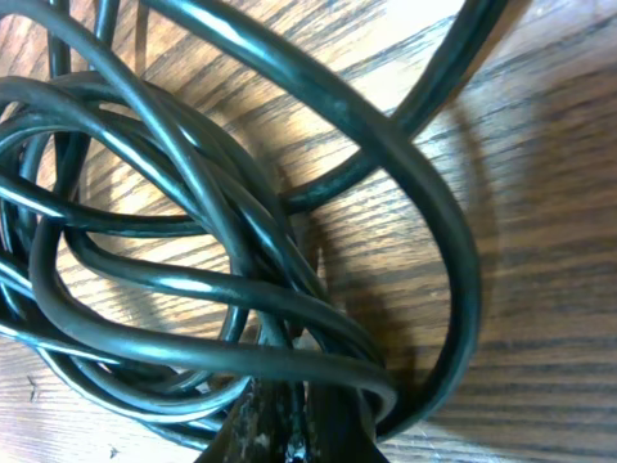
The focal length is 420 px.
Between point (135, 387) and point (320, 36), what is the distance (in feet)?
0.319

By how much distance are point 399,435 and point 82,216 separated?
83 mm

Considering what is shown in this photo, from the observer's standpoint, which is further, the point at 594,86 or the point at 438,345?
the point at 438,345

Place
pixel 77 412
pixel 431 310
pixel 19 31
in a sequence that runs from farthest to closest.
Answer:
pixel 77 412 → pixel 19 31 → pixel 431 310

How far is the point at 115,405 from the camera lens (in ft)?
0.365

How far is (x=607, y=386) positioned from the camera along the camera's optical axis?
0.224 feet

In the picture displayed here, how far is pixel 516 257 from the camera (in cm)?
7.0

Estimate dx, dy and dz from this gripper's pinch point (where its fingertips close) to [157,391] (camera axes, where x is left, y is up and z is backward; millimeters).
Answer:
(38, -7, -13)

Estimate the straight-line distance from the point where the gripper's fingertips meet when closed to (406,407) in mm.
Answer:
24

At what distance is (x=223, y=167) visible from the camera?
7.6cm

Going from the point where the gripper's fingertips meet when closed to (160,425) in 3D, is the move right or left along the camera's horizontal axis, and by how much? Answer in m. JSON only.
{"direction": "left", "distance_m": 0.040}

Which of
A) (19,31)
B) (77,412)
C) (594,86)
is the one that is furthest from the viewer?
(77,412)

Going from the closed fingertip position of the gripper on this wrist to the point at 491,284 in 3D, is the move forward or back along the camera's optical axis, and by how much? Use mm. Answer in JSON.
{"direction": "back", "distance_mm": 22}

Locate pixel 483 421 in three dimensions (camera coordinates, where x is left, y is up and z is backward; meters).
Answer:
(-0.034, -0.037, -0.082)

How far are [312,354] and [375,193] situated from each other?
33 mm

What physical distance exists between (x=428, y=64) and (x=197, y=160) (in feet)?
0.134

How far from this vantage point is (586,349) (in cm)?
6.8

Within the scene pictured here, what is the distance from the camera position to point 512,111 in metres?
0.064

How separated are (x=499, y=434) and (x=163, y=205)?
0.314 ft

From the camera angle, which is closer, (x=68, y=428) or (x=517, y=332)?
(x=517, y=332)

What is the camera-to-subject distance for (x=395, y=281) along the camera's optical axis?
83 mm

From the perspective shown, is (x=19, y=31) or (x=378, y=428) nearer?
(x=378, y=428)

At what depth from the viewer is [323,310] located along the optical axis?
0.233 feet

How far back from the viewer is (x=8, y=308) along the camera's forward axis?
0.365 ft

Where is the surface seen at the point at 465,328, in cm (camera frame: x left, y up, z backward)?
(-2.7, -1.7, -7.3)

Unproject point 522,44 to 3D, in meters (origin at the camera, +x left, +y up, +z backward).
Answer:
(-0.031, 0.027, -0.060)
